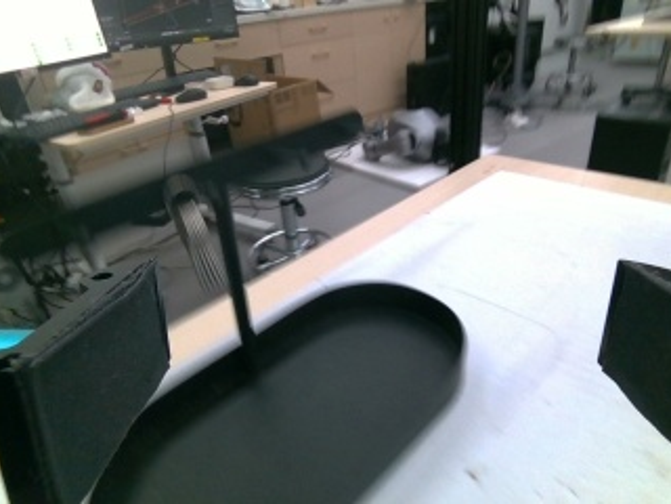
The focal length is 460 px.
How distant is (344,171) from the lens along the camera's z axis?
260.7cm

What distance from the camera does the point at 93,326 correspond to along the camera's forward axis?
0.07 meters

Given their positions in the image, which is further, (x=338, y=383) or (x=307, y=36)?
(x=307, y=36)

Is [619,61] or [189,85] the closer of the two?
[189,85]

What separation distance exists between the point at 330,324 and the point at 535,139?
2.95m

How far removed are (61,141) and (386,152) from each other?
5.878 ft

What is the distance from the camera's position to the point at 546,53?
418.6cm

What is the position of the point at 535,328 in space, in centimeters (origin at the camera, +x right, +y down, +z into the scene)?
(17.8, 6.8, 40.2)

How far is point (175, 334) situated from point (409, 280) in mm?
247

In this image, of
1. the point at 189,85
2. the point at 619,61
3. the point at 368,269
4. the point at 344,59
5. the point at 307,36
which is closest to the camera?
the point at 368,269

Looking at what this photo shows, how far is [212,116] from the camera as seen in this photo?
2008mm

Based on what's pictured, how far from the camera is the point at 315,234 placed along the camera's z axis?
179.4cm

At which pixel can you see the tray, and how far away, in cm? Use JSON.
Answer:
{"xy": [313, 402], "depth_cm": 35.0}

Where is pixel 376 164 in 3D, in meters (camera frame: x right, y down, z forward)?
(0.235, -0.498, 2.609)

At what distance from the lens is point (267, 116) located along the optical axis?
225.1 centimetres

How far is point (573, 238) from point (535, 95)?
3776 millimetres

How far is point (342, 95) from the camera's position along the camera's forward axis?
3.17 metres

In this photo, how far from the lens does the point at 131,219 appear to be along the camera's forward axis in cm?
24.3
